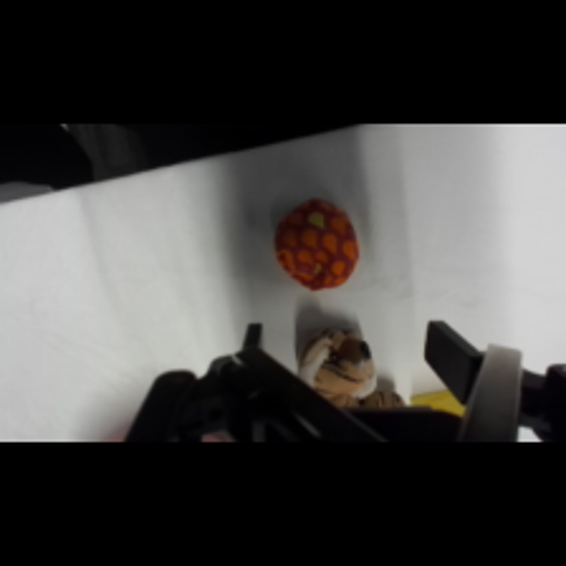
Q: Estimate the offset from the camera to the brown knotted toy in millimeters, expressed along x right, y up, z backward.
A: 40, -57, -230
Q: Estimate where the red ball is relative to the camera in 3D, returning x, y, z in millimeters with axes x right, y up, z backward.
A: 24, 31, -218
